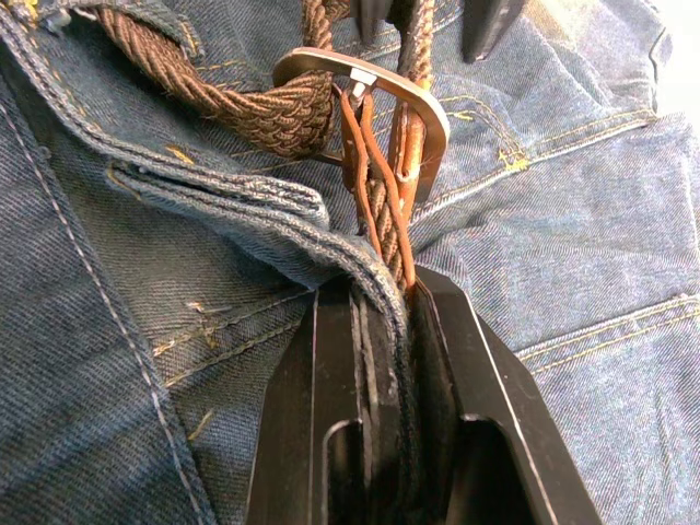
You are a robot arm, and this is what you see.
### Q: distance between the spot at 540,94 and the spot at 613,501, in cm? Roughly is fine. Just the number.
18

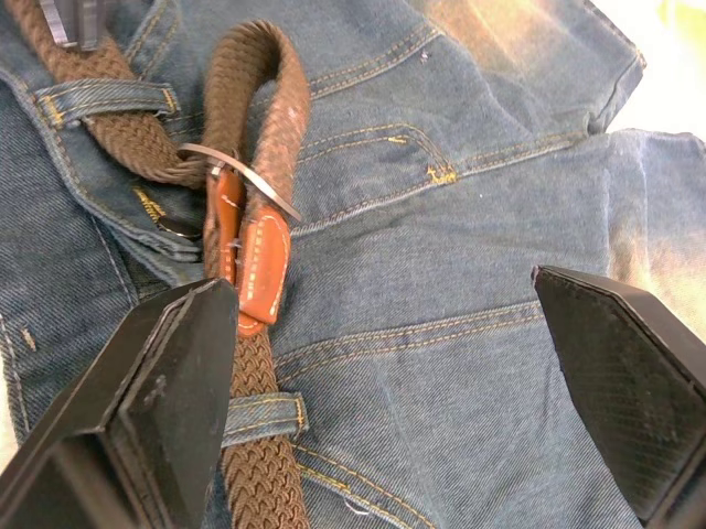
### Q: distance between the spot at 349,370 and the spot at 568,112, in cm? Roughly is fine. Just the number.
25

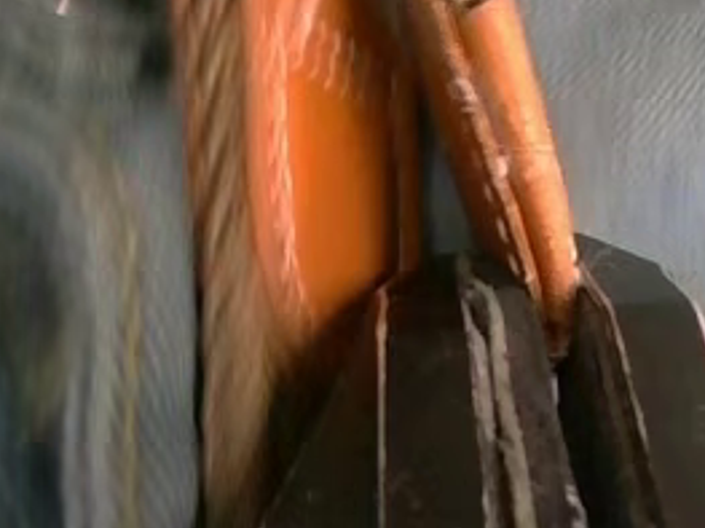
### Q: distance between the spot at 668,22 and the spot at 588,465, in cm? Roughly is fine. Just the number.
9

